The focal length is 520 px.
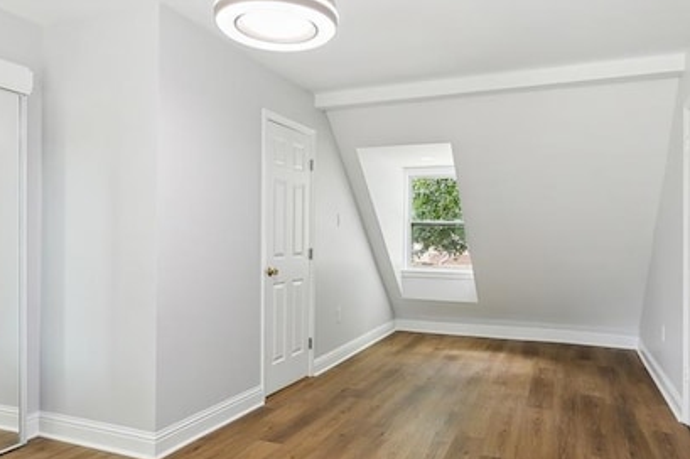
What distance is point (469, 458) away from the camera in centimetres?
284

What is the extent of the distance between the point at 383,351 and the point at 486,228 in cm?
167

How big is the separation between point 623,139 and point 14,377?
14.7ft

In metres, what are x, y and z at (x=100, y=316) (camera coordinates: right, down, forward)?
(-1.40, 0.50, 2.99)

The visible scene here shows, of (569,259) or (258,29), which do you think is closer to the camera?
(258,29)

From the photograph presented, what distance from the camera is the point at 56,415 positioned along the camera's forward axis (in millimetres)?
3103

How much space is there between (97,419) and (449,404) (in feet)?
7.70

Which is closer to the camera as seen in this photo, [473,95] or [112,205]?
[112,205]

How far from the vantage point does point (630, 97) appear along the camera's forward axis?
3777mm

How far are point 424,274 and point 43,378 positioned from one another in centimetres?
410

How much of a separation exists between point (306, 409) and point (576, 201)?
291 centimetres

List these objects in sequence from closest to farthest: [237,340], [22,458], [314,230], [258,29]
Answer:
[258,29] < [22,458] < [237,340] < [314,230]

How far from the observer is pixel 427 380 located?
440 centimetres

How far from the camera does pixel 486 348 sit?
5.58 metres

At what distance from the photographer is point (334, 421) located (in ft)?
11.3

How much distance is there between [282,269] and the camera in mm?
4060

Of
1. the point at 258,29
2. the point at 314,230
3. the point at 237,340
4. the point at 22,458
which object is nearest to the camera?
the point at 258,29

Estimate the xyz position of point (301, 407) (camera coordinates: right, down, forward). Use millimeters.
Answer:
(-309, 1273, 3677)

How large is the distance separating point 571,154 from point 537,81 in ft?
2.60

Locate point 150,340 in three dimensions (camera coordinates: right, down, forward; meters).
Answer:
(-1.06, 0.61, 2.84)

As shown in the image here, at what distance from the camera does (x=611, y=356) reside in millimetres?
5155

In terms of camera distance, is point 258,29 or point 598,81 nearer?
point 258,29

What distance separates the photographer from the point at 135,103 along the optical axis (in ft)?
9.55
